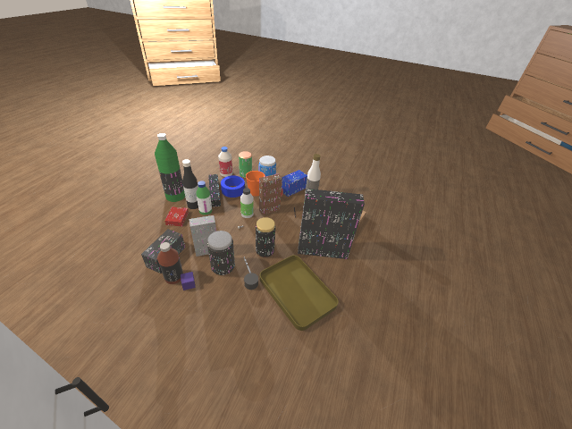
* **estimated 3D distance, the box at (294, 182) to the bottle at (170, 264):** 0.689 metres
* **sensor-to-box at (294, 182) distance:** 1.431 metres
* **closest between the spot at (200, 165) and the bottle at (170, 264):** The bottle at (170, 264)
* **depth reading for the spot at (25, 158):** 1.556 metres
* **the spot at (228, 353) / the spot at (25, 158) distance:** 1.527 metres
* **distance camera to the spot at (300, 314):** 0.994 metres
* **depth reading for the spot at (228, 353):** 0.887 metres
* **estimated depth of the spot at (287, 264):** 1.144 metres
